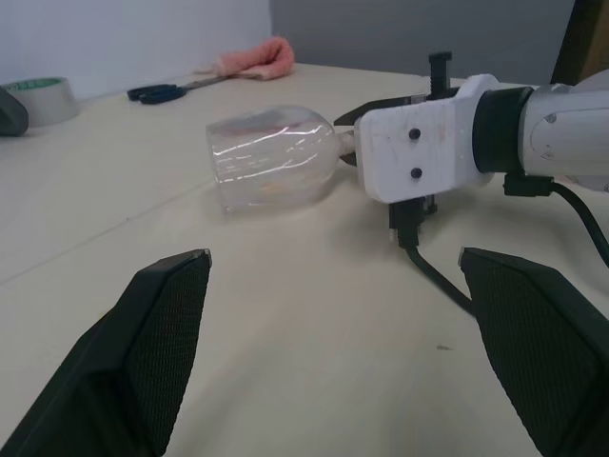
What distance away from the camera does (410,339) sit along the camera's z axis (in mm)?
171

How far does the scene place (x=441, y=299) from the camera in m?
0.19

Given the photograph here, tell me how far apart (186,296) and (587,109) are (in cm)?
18.5

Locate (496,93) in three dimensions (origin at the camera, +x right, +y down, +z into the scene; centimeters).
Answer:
(9.8, -7.1, 18.9)

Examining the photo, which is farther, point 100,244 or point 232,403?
point 100,244

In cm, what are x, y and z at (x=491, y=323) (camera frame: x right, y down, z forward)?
(4.3, 2.1, 8.6)

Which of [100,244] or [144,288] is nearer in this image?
[144,288]

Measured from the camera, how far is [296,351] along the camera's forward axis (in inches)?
6.61

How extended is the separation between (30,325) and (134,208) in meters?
0.12

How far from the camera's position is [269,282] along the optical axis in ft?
0.68

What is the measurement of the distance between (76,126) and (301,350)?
0.45 meters

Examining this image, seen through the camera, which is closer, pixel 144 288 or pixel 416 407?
pixel 144 288

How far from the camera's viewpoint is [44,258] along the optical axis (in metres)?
0.23

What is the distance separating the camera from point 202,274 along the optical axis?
0.10 metres

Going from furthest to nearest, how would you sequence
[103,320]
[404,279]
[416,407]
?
[404,279] → [416,407] → [103,320]

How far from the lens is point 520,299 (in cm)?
7.5

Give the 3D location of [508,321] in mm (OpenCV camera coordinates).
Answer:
(43, 19, 79)

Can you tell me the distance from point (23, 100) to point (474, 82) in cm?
51.0

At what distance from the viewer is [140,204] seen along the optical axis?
28.6 cm

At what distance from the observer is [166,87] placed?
57.2cm

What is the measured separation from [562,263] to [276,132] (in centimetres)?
18.4

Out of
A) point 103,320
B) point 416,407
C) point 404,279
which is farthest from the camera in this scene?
point 404,279

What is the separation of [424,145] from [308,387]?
12.0cm
